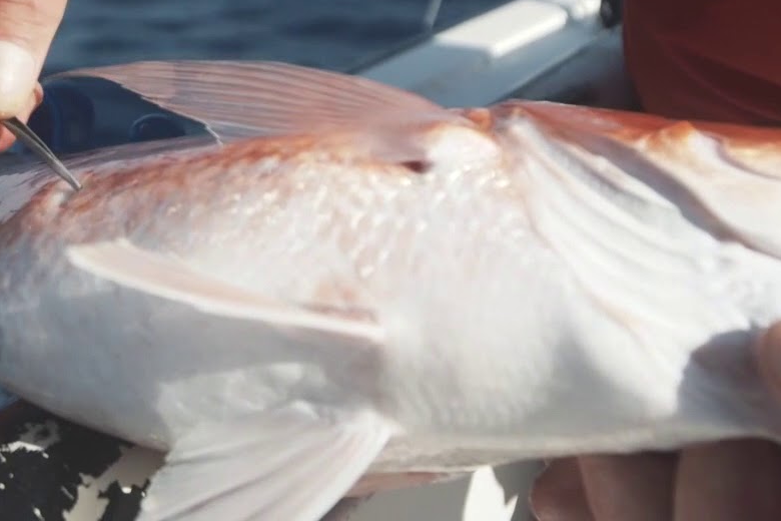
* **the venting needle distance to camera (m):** 0.45
